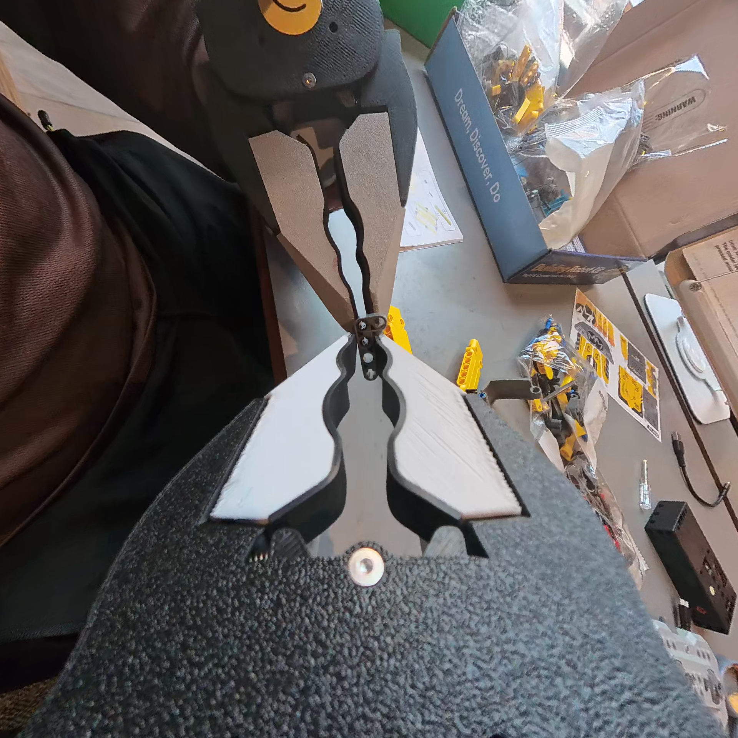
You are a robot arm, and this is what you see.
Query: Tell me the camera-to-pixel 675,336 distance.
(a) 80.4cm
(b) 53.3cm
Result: (b)
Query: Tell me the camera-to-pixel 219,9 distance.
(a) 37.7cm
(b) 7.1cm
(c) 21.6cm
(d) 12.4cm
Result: (d)
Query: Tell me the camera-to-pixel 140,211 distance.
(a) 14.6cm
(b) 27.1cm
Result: (b)
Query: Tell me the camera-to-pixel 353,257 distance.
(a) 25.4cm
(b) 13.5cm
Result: (a)
